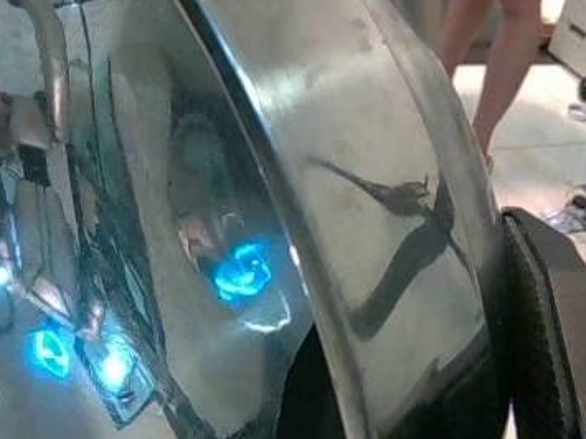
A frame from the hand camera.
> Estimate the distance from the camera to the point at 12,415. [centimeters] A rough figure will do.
about 19 cm
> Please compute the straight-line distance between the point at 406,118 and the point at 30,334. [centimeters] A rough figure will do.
about 15 cm
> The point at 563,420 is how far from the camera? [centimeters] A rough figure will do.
about 6 cm
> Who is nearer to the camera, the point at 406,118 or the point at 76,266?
the point at 406,118
